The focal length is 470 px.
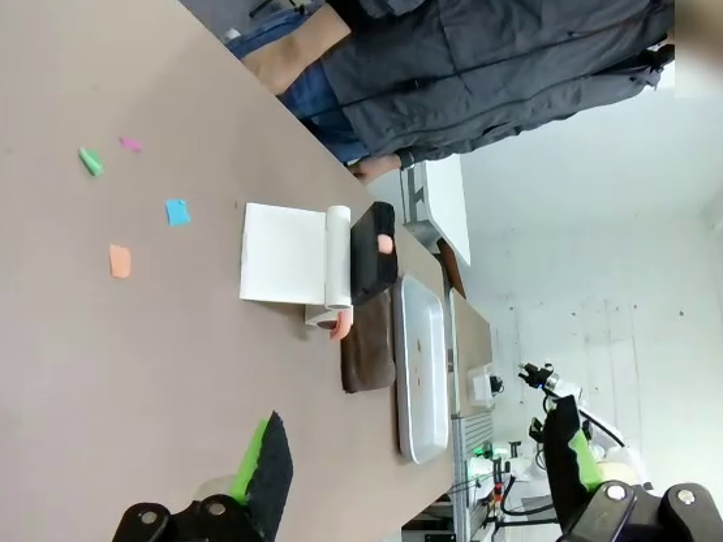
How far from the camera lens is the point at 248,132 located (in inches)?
19.55

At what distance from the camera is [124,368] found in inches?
12.17

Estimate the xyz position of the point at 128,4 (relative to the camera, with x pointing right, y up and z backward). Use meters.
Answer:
(-0.204, 0.229, -0.329)

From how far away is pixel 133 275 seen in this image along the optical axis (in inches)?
13.03

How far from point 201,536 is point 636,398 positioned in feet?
12.792

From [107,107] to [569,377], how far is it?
3769 mm

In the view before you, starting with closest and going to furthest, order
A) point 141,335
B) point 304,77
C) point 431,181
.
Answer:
point 141,335 < point 304,77 < point 431,181

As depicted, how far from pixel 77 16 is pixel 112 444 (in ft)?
1.045

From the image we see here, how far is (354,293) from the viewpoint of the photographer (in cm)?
47.3

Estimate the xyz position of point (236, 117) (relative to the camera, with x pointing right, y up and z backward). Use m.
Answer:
(-0.135, 0.163, -0.478)

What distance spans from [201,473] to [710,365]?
3887mm

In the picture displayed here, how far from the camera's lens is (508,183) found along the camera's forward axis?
125.04 inches

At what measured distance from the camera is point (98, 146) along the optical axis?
1.003ft

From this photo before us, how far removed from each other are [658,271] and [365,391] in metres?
3.495

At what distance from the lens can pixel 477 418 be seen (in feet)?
7.840

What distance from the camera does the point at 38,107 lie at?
254 millimetres

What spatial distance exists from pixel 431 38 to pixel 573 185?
281.8 centimetres

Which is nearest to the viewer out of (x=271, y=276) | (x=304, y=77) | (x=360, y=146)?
(x=271, y=276)

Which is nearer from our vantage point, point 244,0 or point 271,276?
point 271,276

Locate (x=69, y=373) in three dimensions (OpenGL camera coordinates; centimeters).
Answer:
(-19.1, -6.7, -26.5)

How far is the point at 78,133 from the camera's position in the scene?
0.289 meters

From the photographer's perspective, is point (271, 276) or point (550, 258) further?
point (550, 258)

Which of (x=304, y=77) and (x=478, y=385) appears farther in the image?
(x=478, y=385)
